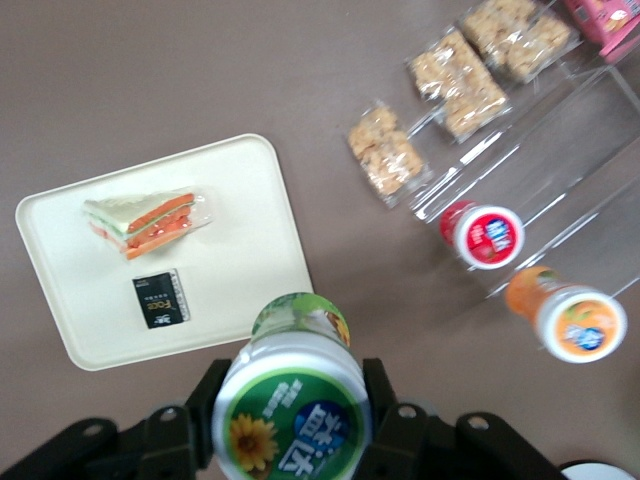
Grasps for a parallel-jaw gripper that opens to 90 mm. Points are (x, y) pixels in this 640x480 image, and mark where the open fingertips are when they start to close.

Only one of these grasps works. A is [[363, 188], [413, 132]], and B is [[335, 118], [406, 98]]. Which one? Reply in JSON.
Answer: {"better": "A", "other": "slips"}

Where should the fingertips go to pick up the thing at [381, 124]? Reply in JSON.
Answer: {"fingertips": [[356, 173], [415, 134]]}

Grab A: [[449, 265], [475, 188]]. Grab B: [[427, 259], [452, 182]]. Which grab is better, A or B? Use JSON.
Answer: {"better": "A", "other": "slips"}

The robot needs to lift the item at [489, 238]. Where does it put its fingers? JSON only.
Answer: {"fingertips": [[457, 263], [507, 205]]}

